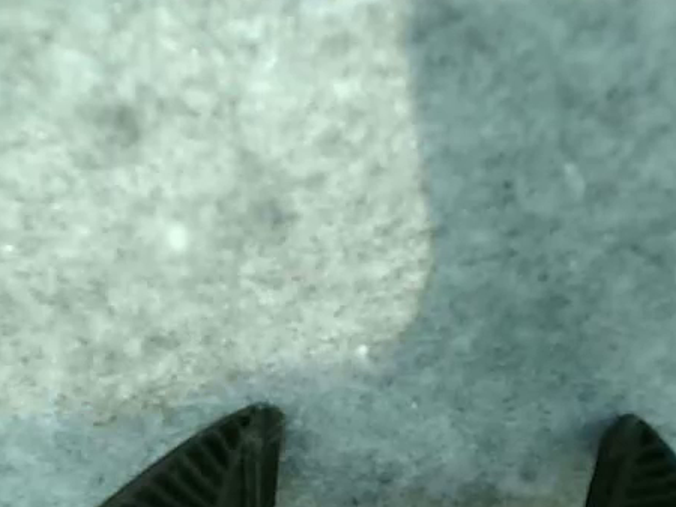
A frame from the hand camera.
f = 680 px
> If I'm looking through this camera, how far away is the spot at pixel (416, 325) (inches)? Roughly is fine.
Maybe 4 in.
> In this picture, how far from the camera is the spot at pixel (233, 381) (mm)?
The depth is 109 mm.
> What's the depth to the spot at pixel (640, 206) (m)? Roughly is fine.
0.10 m.
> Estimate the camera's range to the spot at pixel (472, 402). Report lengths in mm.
113 mm or so.
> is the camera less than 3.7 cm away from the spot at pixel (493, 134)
No.
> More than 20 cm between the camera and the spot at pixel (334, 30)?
No.
